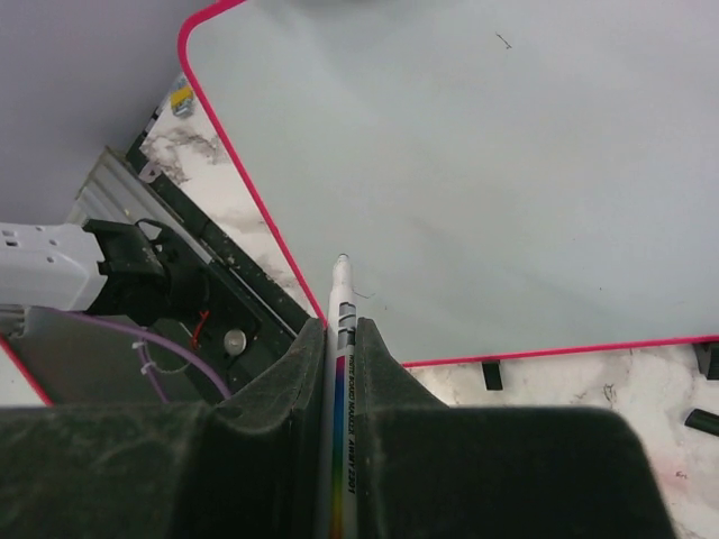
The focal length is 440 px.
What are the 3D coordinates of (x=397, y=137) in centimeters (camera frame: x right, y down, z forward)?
(2.1, -8.1, 26.4)

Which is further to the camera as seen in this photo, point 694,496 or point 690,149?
point 694,496

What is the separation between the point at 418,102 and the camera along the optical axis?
248 mm

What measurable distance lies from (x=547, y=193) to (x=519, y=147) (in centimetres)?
3.4

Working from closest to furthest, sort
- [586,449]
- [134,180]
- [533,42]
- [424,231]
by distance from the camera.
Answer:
[586,449] < [533,42] < [424,231] < [134,180]

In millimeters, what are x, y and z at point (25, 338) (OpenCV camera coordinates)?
(-498, 98, 643)

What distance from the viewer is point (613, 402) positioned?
337 mm

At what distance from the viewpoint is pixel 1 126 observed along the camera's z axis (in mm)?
531

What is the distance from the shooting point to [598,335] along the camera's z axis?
12.58 inches

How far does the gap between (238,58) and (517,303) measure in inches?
9.63

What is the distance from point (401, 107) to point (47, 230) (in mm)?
304

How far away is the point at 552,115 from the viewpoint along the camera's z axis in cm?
23.9

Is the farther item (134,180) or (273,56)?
(134,180)

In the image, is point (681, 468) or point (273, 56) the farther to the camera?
point (681, 468)

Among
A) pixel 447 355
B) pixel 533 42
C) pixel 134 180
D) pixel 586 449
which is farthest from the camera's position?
pixel 134 180

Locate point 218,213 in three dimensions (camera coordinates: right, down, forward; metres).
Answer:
(-0.174, -0.070, 0.533)

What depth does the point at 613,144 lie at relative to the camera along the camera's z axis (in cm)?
24.2

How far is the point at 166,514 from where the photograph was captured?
31 millimetres

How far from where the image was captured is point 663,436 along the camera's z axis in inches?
12.62

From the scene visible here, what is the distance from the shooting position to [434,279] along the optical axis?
322mm

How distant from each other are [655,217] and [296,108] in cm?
22.4

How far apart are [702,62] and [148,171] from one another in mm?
614

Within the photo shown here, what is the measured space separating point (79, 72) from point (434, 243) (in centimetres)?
53.4
